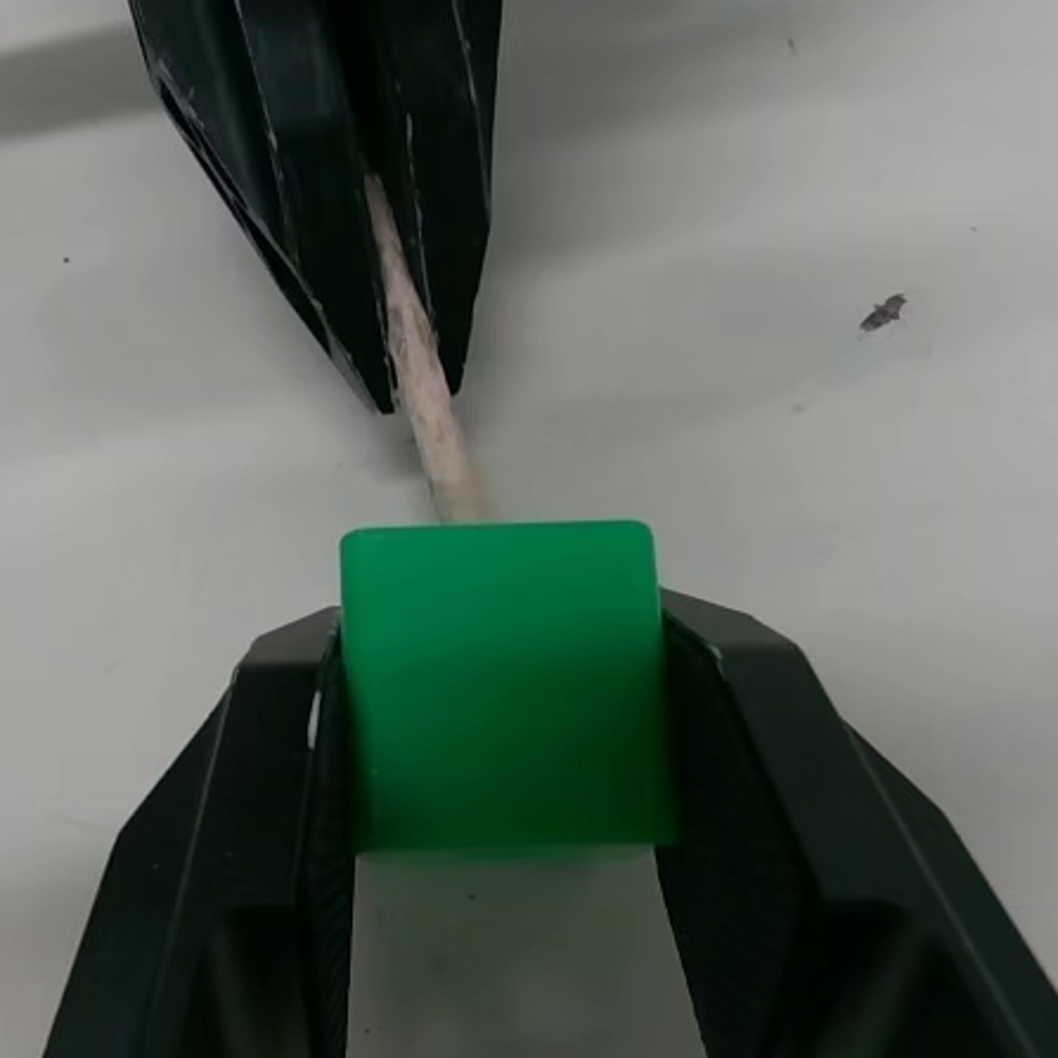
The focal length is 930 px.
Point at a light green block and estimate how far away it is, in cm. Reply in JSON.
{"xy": [502, 682], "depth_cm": 7.8}
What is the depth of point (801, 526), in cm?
10.8
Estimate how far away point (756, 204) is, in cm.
12.2
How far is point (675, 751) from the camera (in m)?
0.077
